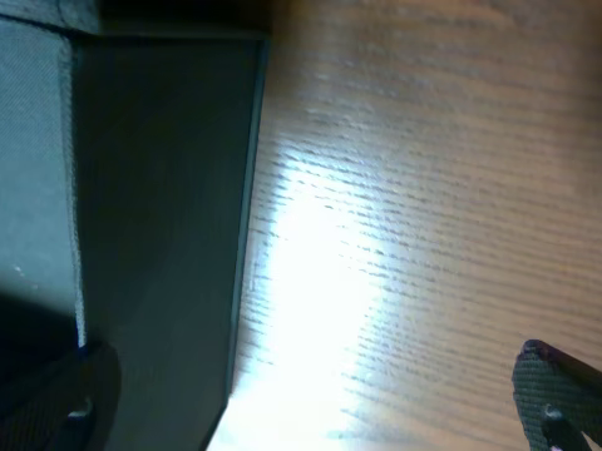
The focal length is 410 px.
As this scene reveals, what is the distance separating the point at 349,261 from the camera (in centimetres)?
15.9

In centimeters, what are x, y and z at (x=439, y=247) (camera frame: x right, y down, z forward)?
(5.1, 0.8, 14.7)

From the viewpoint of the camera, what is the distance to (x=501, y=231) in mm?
139

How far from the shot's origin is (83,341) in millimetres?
90

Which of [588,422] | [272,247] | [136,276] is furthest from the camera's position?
[272,247]

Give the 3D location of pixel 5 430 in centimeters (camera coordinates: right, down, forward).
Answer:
(-4.4, 3.1, 6.2)

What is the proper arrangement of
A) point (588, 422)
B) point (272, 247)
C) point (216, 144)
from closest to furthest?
point (588, 422)
point (216, 144)
point (272, 247)

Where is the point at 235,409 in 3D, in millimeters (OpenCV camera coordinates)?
(-35, 98, 217)

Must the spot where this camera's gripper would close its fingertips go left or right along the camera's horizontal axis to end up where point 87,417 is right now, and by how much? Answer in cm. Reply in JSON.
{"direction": "left", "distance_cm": 4.7}

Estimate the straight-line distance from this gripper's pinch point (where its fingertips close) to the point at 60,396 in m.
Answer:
0.051

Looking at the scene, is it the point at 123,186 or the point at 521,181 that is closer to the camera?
the point at 123,186

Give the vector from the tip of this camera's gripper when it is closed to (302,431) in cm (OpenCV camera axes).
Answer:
(-0.2, 7.3, 11.7)

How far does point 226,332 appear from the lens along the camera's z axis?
0.177 m

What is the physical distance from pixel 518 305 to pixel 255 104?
121 millimetres

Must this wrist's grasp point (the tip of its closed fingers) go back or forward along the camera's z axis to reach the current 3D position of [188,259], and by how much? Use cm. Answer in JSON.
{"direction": "forward", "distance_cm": 3.1}

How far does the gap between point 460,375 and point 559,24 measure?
13.5 centimetres

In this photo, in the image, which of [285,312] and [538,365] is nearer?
[538,365]

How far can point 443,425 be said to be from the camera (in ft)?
0.612

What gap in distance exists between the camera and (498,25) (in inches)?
4.42

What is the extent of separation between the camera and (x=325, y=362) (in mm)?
186

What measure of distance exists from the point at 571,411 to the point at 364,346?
0.105 m

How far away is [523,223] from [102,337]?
0.430 feet

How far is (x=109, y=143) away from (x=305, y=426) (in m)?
0.181

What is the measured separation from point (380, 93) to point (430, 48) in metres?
0.019

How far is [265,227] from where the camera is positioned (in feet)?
0.530

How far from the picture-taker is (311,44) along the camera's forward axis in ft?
0.416

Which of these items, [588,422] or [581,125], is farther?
[581,125]
